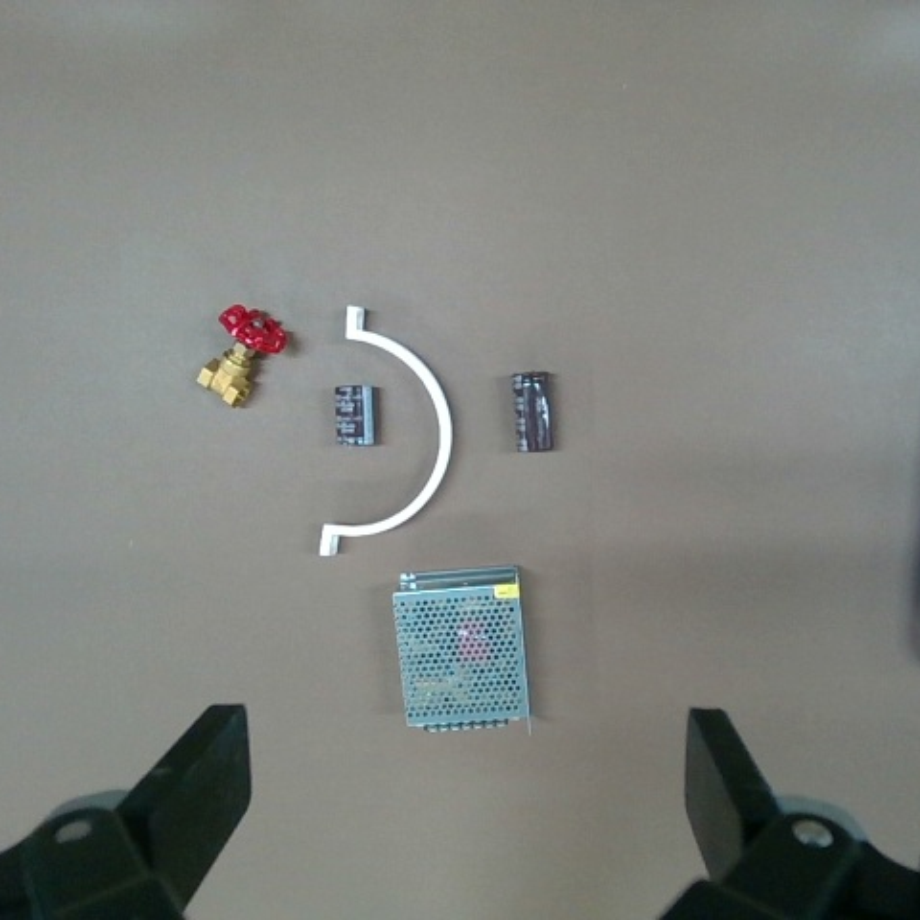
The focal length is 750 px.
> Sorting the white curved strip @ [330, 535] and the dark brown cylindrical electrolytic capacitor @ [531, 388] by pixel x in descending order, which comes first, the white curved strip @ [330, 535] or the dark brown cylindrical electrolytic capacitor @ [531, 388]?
the dark brown cylindrical electrolytic capacitor
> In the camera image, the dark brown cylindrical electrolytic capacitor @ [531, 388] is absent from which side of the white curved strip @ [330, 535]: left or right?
left
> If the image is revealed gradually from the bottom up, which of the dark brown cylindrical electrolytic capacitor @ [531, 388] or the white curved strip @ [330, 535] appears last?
the dark brown cylindrical electrolytic capacitor
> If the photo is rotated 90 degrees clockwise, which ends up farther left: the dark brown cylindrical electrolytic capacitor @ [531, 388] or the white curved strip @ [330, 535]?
the white curved strip
